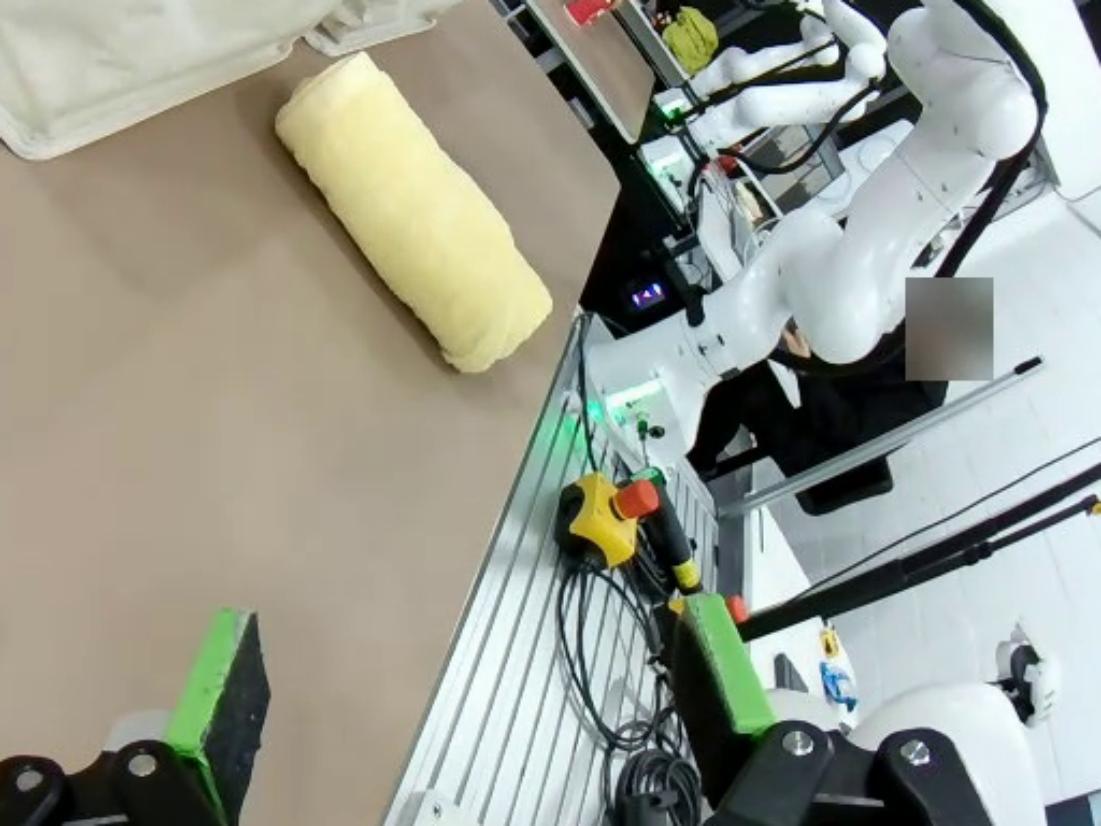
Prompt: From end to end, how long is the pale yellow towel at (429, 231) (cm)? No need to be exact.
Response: 21 cm

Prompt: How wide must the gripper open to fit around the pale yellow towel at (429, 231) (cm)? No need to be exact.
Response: 8 cm

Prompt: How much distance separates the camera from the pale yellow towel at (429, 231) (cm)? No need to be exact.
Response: 46 cm

